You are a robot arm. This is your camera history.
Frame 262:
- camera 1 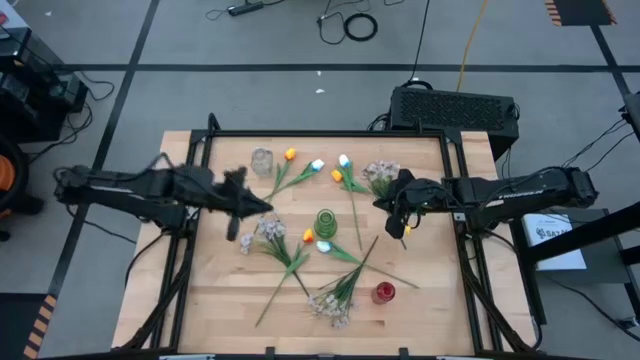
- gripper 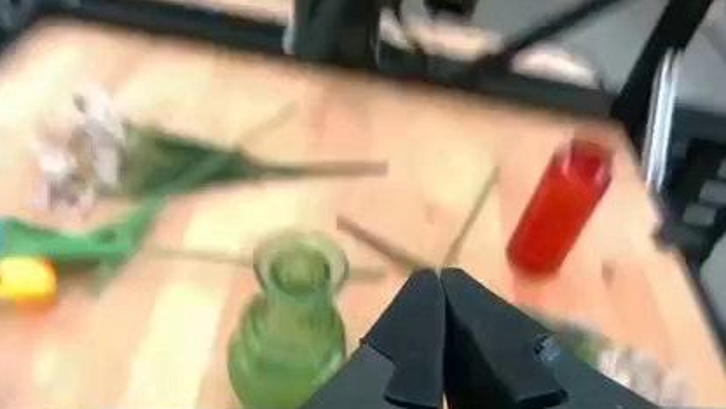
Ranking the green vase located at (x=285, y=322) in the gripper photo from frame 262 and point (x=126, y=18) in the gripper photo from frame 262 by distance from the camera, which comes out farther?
point (x=126, y=18) in the gripper photo from frame 262
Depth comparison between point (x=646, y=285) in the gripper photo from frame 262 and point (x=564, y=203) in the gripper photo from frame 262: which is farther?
point (x=646, y=285) in the gripper photo from frame 262
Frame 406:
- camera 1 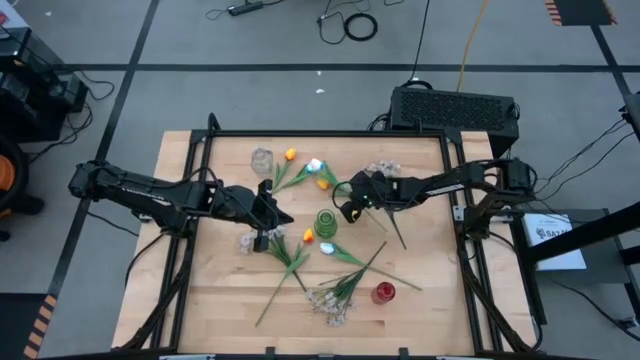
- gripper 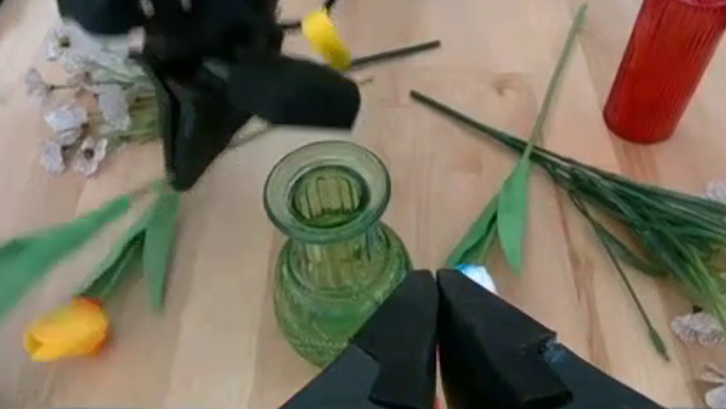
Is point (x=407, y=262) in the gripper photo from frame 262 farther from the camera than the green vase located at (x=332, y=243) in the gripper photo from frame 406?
yes
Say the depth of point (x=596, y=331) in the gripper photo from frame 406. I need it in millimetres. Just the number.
318
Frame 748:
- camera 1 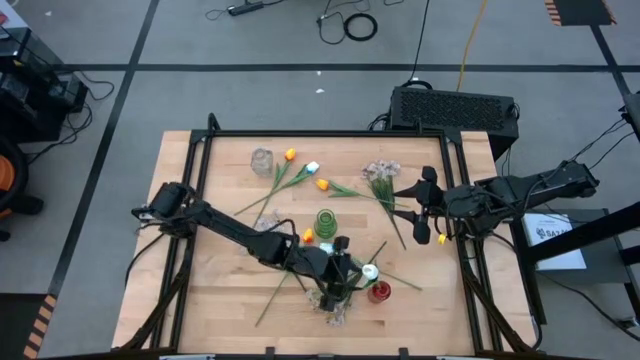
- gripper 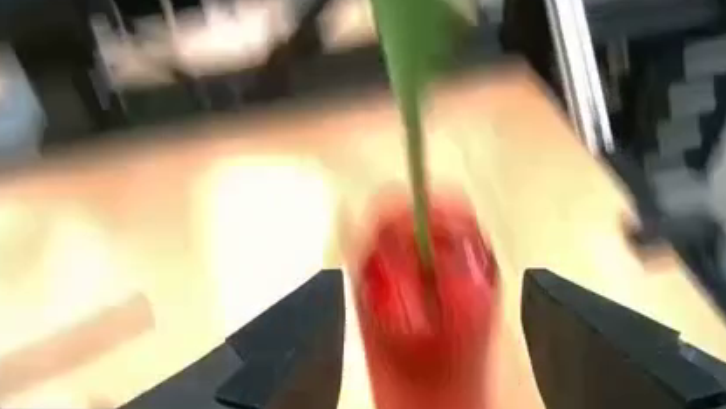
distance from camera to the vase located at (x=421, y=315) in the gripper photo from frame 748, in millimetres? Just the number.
183
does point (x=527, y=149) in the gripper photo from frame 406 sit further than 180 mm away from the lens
yes
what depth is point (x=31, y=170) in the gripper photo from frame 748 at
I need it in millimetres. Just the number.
435
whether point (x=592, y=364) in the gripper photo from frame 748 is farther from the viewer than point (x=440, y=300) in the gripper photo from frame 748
no
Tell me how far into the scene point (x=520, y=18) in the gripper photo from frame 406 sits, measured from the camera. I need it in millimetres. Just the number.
489
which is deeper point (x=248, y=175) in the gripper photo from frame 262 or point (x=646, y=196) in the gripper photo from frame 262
point (x=646, y=196) in the gripper photo from frame 262
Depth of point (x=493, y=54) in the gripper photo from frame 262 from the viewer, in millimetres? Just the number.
682
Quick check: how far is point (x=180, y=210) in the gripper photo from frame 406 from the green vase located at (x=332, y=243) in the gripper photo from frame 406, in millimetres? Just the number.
203
